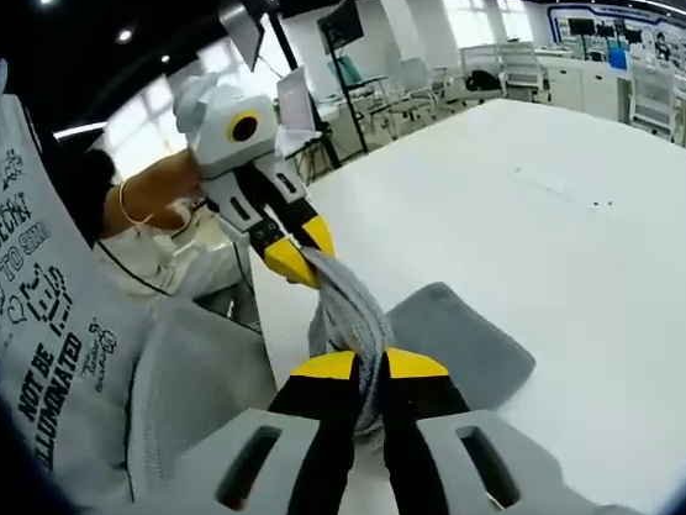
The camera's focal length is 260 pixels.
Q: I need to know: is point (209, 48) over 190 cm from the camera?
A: yes
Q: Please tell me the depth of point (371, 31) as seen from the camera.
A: approximately 358.9 cm
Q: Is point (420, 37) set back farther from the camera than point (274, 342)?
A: yes
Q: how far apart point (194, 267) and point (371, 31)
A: approximately 514.0 cm
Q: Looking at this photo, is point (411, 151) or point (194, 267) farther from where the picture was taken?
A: point (194, 267)
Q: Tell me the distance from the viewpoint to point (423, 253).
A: approximately 40.4 cm
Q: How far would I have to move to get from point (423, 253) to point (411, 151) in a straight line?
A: approximately 46.0 cm
